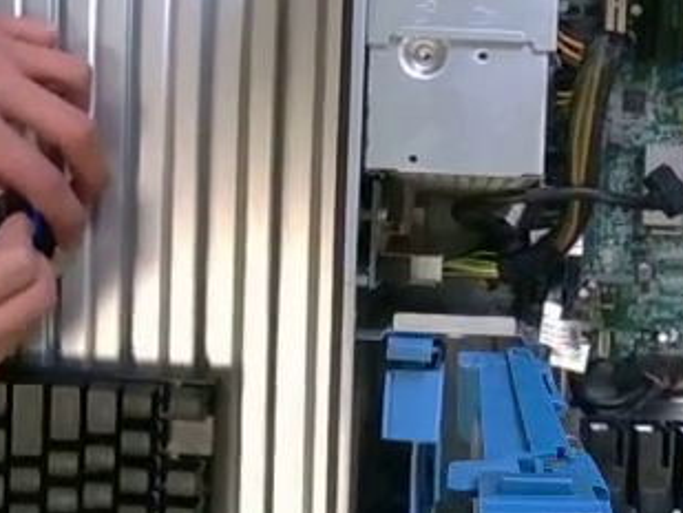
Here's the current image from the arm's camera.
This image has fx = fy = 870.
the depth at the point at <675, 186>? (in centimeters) The point at <675, 186> sits 38.2 cm from the camera.
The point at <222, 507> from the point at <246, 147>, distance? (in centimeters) The estimated distance from the point at <246, 147> to the point at <222, 507> is 19.6 cm.
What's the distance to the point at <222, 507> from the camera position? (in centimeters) Seen from the camera, the point at <222, 507> lies at a depth of 48.1 cm.
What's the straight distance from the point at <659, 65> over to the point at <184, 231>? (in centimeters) Measured point to point, the point at <659, 65> and the point at <184, 231> are 26.8 cm apart.
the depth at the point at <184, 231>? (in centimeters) By my estimate, the point at <184, 231> is 49.0 cm from the camera.
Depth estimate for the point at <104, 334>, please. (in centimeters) The point at <104, 334> appears at a camera distance of 49.6 cm.
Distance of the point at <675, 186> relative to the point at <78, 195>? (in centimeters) The point at <78, 195> and the point at <675, 186> are 29.9 cm apart.
